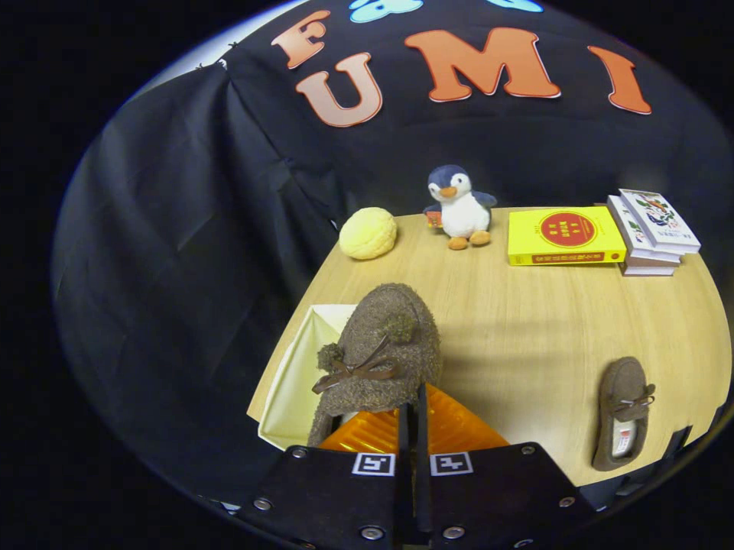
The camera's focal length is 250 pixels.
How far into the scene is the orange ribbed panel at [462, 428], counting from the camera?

8.2cm

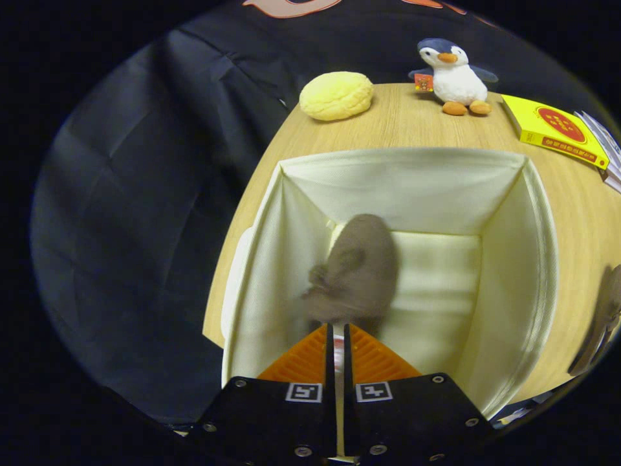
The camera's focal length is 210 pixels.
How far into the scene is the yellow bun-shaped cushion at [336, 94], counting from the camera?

33.5cm

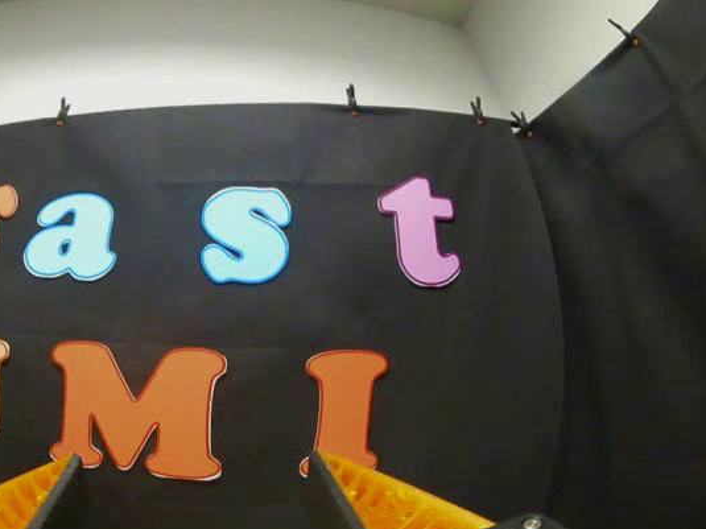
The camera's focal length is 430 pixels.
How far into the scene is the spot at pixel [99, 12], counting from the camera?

167.3cm

